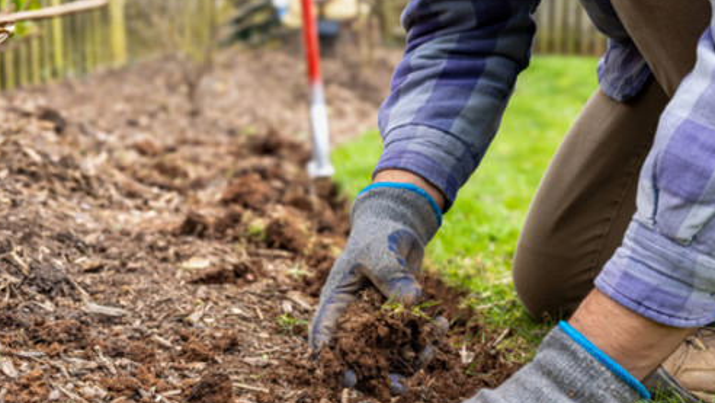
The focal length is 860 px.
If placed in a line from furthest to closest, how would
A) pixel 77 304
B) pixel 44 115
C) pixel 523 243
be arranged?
pixel 44 115
pixel 523 243
pixel 77 304

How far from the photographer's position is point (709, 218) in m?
1.44

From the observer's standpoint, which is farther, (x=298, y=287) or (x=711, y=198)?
(x=298, y=287)

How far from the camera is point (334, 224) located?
372cm

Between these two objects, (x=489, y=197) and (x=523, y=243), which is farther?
(x=489, y=197)

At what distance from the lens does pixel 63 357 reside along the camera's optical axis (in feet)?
6.42

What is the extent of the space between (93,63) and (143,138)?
7.69 ft

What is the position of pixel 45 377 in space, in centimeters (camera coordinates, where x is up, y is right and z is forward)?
(-38, -68, 186)

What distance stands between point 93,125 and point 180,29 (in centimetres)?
206

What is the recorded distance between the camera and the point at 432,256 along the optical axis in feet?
11.1

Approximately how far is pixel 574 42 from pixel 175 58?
651cm

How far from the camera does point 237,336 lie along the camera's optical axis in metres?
2.25

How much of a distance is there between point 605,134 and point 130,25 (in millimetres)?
6158

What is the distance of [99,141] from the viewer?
4356 mm

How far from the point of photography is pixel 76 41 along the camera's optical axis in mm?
6661

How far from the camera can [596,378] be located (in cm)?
154

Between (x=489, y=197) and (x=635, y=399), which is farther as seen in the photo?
(x=489, y=197)

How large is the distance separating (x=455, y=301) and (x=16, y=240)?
133 cm

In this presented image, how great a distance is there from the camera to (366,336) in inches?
74.8

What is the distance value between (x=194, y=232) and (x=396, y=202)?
121 cm

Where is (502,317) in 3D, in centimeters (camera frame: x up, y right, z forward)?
(-36, 45, 264)

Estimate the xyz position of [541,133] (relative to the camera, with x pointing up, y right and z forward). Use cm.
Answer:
(53, 145, 675)

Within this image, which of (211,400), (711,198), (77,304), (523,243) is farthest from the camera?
(523,243)
